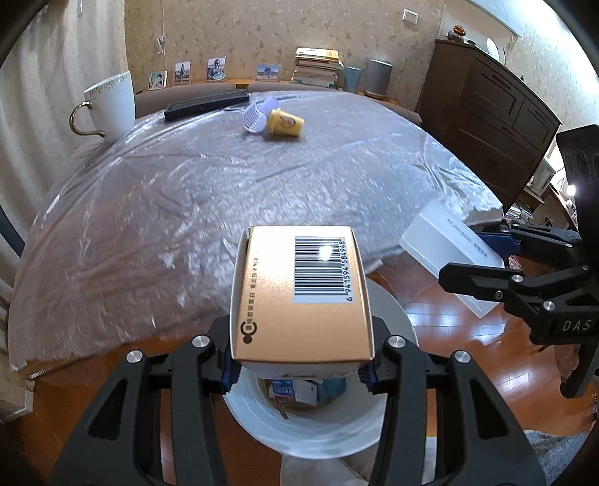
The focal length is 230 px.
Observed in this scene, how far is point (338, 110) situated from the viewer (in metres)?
0.372

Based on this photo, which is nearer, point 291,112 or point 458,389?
point 458,389

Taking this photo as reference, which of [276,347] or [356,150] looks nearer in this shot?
[276,347]

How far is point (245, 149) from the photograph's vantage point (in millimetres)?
255

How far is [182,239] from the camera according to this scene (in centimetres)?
16.8

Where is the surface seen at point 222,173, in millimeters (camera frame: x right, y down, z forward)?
(-77, -74, 223)

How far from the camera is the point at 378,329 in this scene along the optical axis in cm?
8.5

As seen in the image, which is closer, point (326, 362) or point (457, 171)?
point (326, 362)

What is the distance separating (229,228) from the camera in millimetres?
180

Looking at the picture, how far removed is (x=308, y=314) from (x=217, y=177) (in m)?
0.190

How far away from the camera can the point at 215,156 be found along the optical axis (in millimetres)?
242

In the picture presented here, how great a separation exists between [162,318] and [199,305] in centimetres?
2.9

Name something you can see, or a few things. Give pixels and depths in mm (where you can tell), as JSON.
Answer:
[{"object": "white ribbed plastic cup", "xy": [255, 118], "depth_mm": 262}, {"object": "round white plastic waste bin", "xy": [300, 430]}, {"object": "barcode label", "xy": [301, 295], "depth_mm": 79}, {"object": "black flat remote-like bar", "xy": [206, 105], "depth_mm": 319}, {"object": "dark wooden cabinet", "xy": [487, 120]}, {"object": "gold handle", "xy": [72, 119]}]

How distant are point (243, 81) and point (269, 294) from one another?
4.700ft

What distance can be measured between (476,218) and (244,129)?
0.332 m

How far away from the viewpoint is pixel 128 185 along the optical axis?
204mm

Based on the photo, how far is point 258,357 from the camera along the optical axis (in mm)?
66

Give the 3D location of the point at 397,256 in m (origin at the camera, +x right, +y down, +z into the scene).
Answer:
(0.083, 0.011, 0.179)
